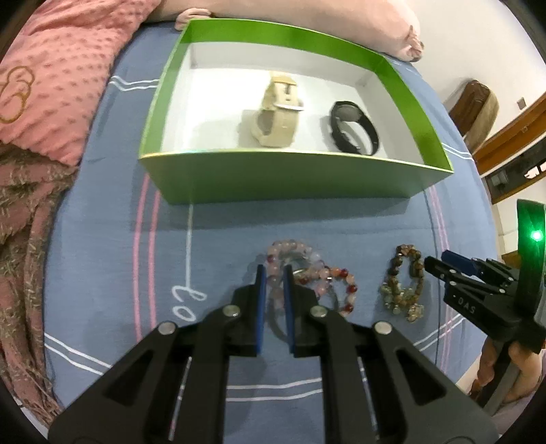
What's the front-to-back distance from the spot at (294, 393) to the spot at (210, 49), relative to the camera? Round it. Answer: 6 cm
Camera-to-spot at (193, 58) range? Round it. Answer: 20 cm
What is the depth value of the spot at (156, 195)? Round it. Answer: 16 cm
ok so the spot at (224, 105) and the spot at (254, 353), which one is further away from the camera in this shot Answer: The spot at (224, 105)
